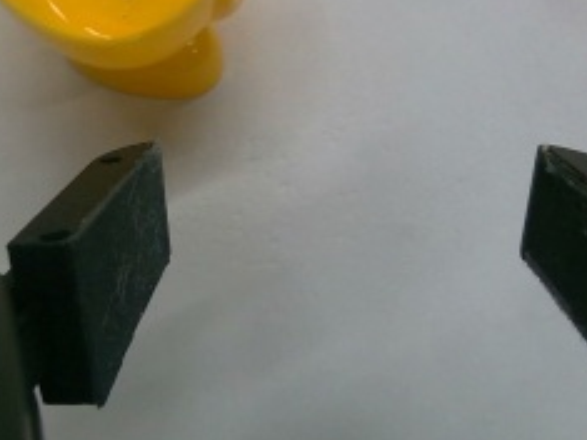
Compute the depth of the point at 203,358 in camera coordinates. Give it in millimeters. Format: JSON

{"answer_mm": 142}

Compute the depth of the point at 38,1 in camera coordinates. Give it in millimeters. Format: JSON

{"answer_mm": 144}

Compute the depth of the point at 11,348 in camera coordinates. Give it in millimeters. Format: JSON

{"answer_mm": 64}

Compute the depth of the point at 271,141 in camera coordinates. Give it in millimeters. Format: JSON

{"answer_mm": 168}

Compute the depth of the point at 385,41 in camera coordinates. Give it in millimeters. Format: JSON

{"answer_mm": 189}

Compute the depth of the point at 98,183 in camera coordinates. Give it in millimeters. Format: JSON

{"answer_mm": 89}

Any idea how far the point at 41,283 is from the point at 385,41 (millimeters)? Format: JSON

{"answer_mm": 151}

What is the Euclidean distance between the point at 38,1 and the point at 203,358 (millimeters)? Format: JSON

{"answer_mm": 104}

